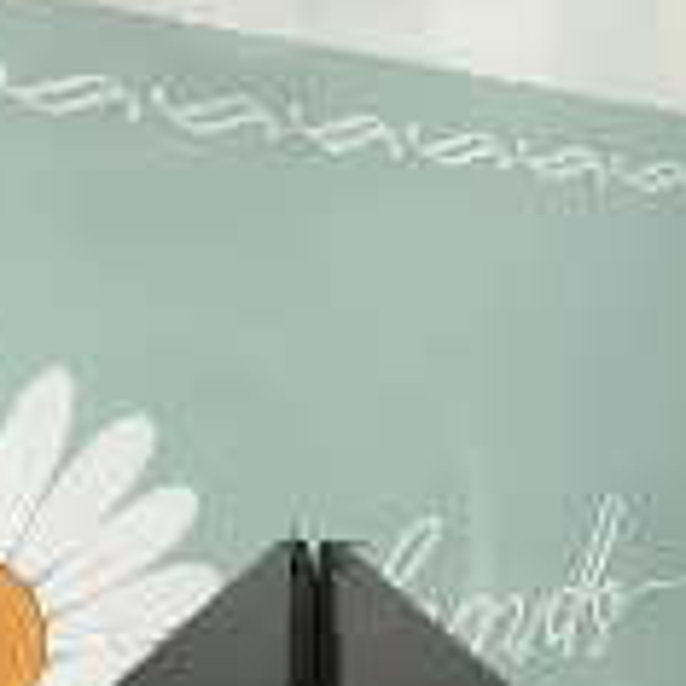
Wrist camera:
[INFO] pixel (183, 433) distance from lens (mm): 303
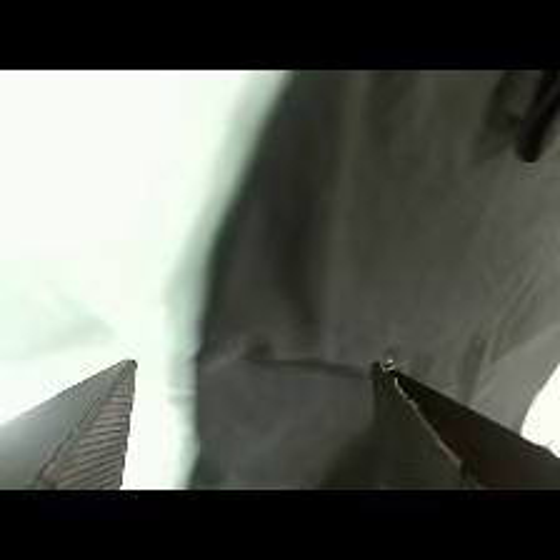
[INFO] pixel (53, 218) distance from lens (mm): 147
